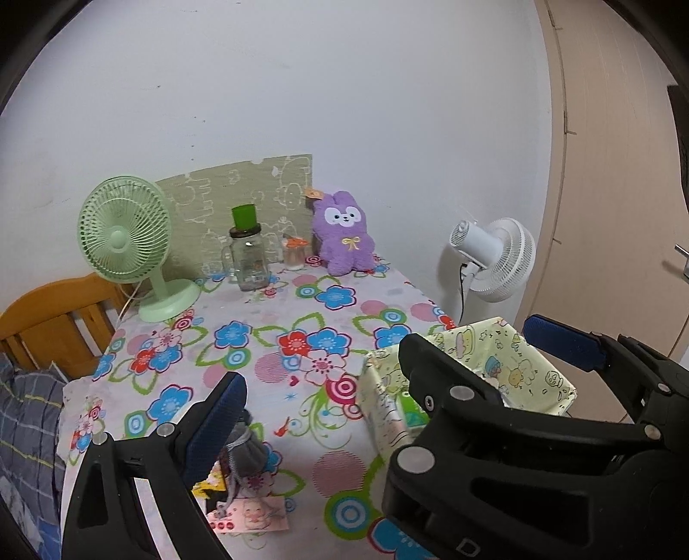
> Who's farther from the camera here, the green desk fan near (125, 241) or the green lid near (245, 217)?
the green lid
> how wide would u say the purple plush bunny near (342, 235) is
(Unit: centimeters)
13.4 cm
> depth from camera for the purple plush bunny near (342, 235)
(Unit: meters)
0.612 m
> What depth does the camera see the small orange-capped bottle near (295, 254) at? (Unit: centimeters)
64.1 cm
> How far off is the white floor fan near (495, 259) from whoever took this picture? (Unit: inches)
28.6 in
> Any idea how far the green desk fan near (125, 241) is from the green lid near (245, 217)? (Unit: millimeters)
257 mm
